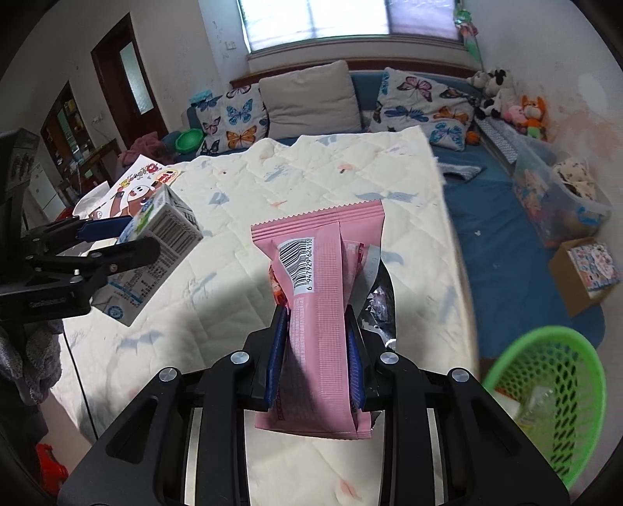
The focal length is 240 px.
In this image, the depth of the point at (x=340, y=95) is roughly 120.2 cm.
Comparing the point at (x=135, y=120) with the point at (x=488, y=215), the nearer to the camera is the point at (x=488, y=215).
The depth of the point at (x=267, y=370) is 7.1 cm.
